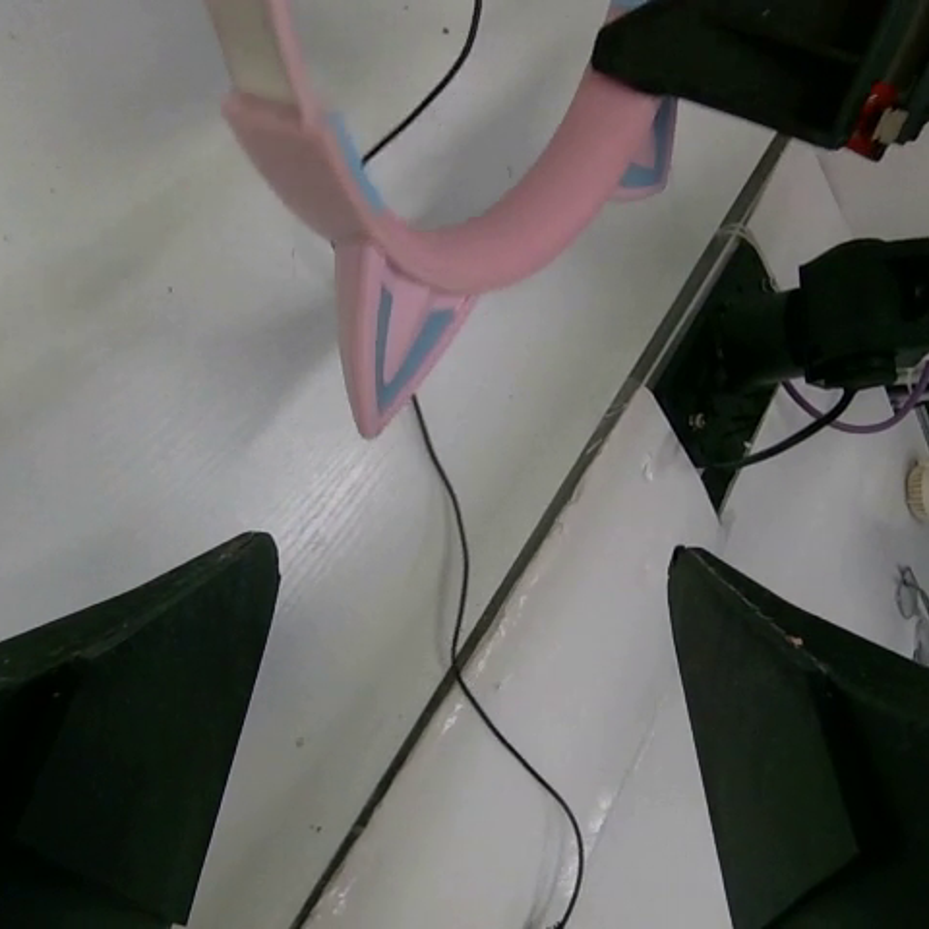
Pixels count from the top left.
[request] Advance the TCP 10 cm along its approach direction: would it remain short of the pink cat ear seen at (388,333)? Return a boolean.
[reply] false
[request] In the left-right direction, how far is the pink cat ear seen at (388,333) from the fingers? Measure in centimeters. Positive means right.
[reply] -2.4
